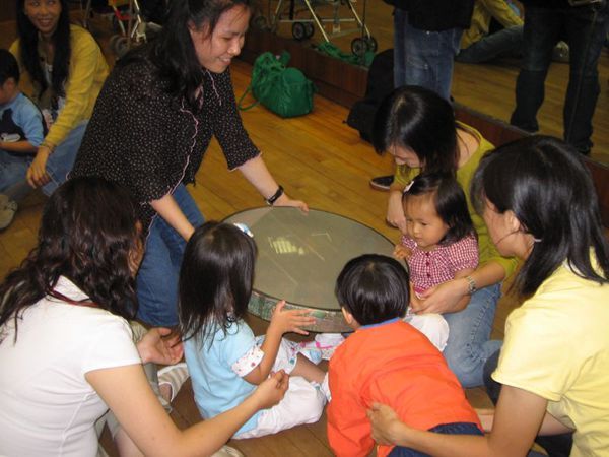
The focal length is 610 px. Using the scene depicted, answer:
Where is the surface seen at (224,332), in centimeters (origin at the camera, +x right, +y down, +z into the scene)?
(-20, 27, 156)

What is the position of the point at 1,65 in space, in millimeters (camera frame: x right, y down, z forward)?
(-1401, -753, 2818)

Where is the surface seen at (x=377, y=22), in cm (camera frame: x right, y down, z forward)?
(52, -146, 434)

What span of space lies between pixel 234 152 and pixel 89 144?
51cm

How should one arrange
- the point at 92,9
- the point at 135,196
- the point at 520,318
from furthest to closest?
1. the point at 92,9
2. the point at 135,196
3. the point at 520,318

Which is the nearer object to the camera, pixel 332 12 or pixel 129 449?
pixel 129 449

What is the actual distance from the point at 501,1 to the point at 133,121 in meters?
3.19

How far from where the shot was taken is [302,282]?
1.78 m

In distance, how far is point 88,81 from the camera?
9.25ft

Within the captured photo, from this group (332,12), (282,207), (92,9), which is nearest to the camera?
(282,207)

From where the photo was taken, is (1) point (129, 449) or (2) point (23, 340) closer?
(2) point (23, 340)

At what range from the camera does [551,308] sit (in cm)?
113

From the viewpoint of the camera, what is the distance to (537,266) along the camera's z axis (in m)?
1.20

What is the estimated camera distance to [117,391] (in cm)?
117

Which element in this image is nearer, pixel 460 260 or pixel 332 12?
pixel 460 260

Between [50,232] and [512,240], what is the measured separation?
95 cm

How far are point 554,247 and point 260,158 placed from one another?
4.18ft

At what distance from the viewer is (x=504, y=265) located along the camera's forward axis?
6.43 feet

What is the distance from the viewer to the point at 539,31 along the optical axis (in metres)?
3.07

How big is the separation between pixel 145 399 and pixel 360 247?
0.96 m

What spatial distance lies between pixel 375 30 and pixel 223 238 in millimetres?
3246

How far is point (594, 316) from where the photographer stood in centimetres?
113

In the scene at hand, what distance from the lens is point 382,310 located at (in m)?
1.55
